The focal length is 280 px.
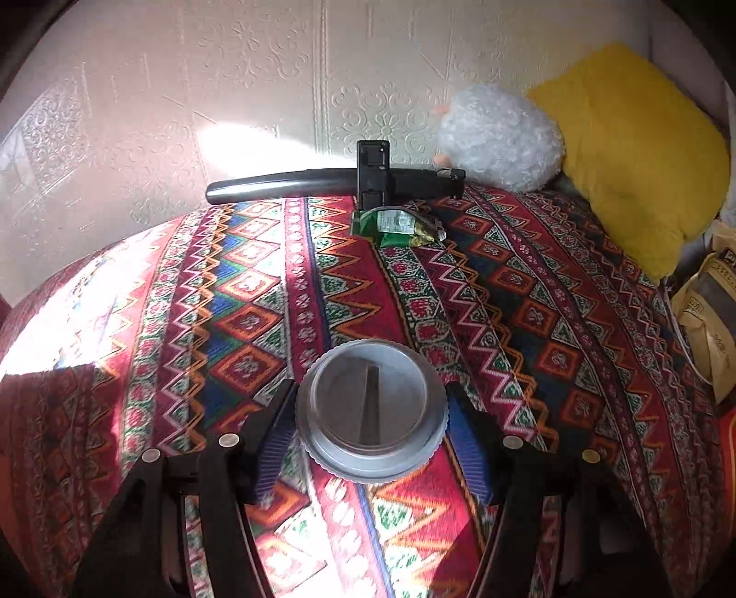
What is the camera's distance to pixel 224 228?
0.271 metres

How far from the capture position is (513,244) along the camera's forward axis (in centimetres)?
26.2

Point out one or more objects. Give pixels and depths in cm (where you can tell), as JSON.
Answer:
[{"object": "yellow cushion", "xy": [640, 151]}, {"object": "clear lid", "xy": [371, 411]}, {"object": "black selfie stick", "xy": [331, 180], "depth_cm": 30.0}, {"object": "patterned cloth", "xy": [256, 294], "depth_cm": 21.4}, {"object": "green snack packet", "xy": [400, 224], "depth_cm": 25.6}, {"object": "grey plush toy", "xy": [501, 137], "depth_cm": 27.8}]

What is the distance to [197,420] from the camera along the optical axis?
148 mm

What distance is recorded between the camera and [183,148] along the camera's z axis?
11.28 inches

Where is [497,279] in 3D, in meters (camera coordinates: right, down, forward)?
(0.109, -0.028, 0.230)

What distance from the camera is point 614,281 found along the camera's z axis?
0.760 ft

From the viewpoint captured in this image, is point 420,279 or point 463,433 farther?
point 420,279

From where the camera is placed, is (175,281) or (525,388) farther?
(175,281)

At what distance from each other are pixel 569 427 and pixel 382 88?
0.415m

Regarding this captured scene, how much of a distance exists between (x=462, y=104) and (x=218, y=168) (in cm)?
35.2

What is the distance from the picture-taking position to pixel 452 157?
367mm

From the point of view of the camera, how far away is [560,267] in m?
0.242

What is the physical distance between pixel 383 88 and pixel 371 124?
57 millimetres

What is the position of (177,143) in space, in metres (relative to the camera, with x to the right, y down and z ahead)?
(-0.267, -0.233, 0.277)

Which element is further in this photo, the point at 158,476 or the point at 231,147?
the point at 231,147

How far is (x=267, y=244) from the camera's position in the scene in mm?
253

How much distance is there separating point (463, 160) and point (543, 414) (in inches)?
13.24
